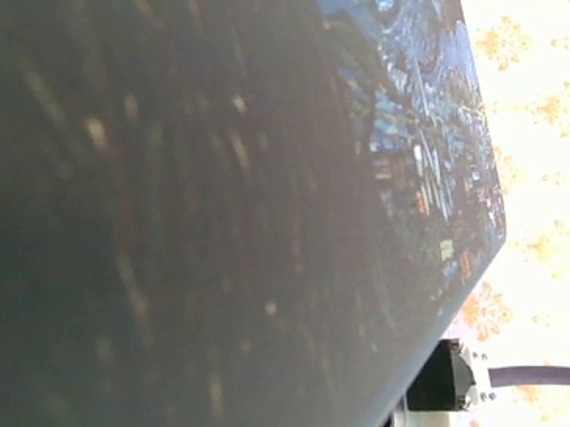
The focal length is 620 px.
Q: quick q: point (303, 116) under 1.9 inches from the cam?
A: no
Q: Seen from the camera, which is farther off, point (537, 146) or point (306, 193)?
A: point (537, 146)
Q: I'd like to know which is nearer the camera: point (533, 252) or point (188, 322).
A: point (188, 322)
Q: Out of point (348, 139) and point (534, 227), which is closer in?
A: point (348, 139)
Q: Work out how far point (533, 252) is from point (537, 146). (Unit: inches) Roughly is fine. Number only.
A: 4
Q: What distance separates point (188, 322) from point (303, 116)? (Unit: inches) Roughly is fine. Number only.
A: 1
